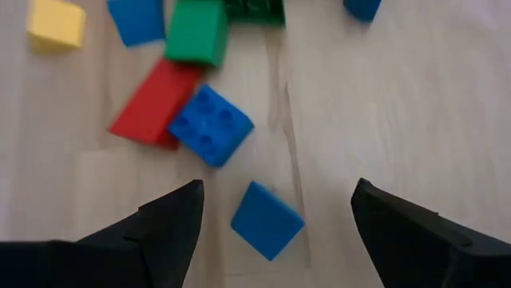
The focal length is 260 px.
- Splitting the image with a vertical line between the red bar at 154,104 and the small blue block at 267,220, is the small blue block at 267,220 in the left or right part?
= right
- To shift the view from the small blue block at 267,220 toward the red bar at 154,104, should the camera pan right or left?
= left
